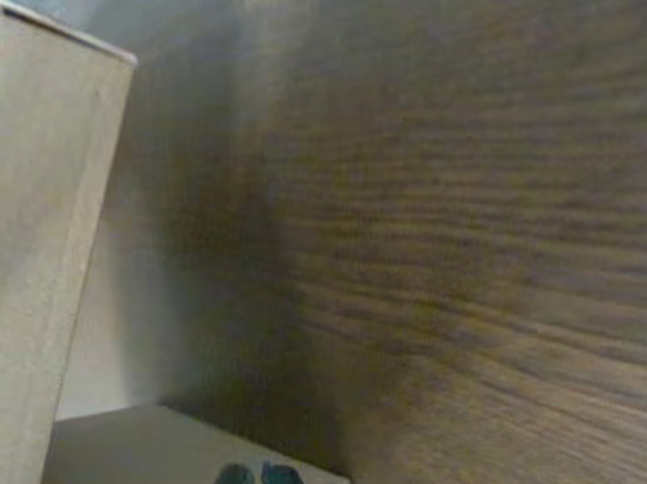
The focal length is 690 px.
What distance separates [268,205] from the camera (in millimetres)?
239

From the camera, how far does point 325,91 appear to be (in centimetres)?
20.1

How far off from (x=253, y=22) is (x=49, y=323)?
12.4cm

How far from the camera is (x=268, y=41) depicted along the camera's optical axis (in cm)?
22.7

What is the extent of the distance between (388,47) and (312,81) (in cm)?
3.7

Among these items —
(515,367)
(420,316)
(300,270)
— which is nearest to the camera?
(515,367)

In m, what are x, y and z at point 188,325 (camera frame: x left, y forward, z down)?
(0.064, 0.316, 0.039)

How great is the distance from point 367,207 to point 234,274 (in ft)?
0.304

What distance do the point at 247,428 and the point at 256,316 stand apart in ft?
0.165

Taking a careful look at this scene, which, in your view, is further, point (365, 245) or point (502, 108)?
point (365, 245)

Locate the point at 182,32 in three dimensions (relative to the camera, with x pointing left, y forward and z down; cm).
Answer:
(6.0, 28.6, -8.9)

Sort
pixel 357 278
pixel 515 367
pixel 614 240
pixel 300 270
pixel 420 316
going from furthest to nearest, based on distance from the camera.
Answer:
1. pixel 300 270
2. pixel 357 278
3. pixel 420 316
4. pixel 515 367
5. pixel 614 240

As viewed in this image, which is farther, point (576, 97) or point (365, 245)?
point (365, 245)

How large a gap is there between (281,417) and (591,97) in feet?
0.529

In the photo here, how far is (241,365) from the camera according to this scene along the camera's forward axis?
0.272m

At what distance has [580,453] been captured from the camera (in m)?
0.140

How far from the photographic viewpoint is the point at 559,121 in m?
0.136

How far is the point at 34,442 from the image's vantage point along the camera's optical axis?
6.66 inches

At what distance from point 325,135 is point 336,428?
9.1cm

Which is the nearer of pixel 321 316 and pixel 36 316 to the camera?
pixel 36 316

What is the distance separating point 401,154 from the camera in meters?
0.176

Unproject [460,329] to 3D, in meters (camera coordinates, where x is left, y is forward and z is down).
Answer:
(-0.032, 0.165, 0.021)

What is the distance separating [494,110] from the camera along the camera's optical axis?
0.489ft
